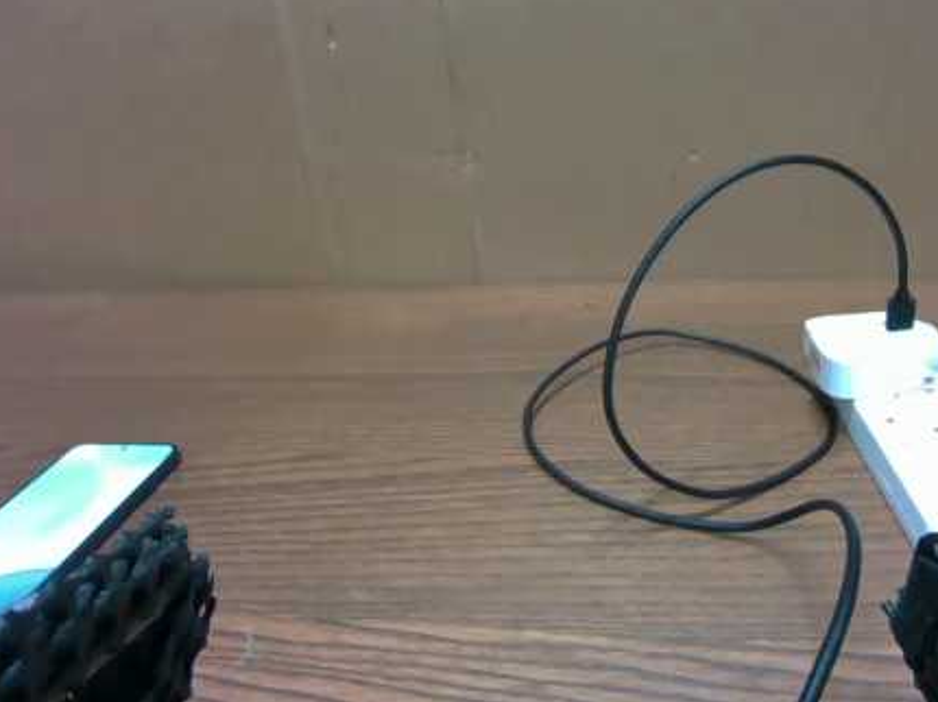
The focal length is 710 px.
(1) How far ahead, along the approach direction, is the phone from the gripper fingers? Report lengths in millimetres.
Solution: 211
(2) Test item: indicate whether the phone is located left or right of the gripper.
Solution: left
